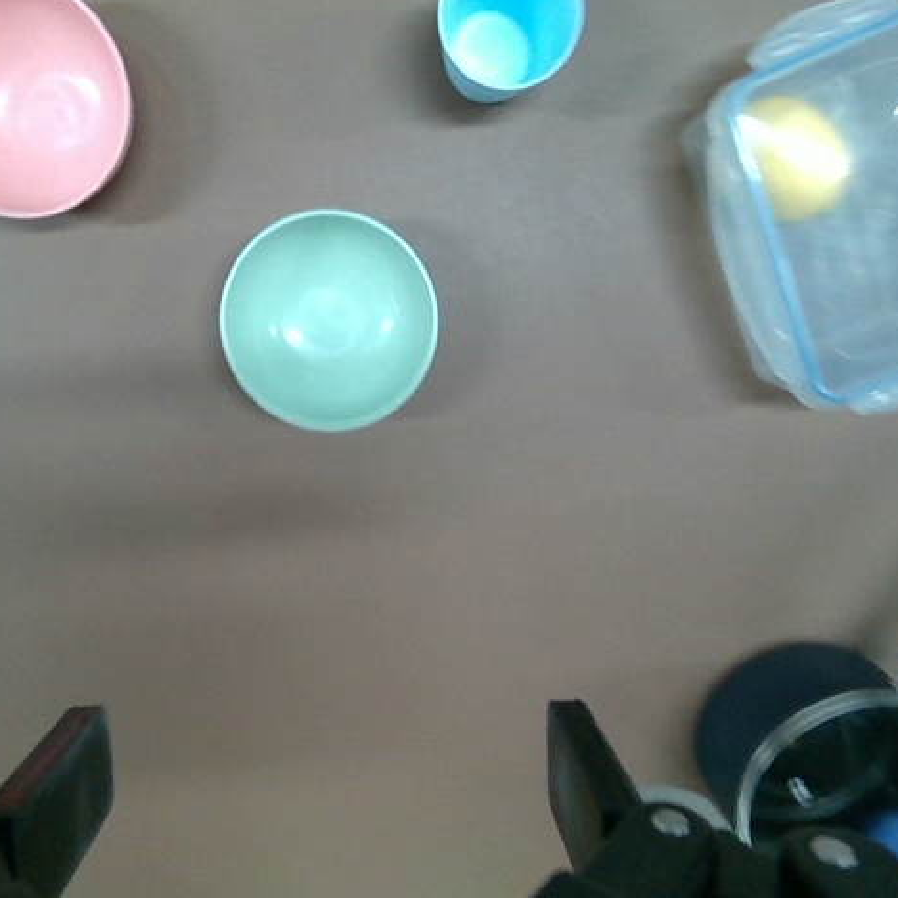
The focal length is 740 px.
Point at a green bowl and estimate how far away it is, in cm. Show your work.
Position in the image: (330, 313)
Opposite edges: (329, 211), (329, 429)
Apparent span = 429 - 211 = 218 px
Physical span ≈ 14.0 cm
Distance = focal length × physical span / apparent span = 740 × 14.0 / 218 = 47.5 cm
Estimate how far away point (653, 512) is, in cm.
53.4
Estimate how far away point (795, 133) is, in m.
0.44
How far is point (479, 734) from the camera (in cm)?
57.6
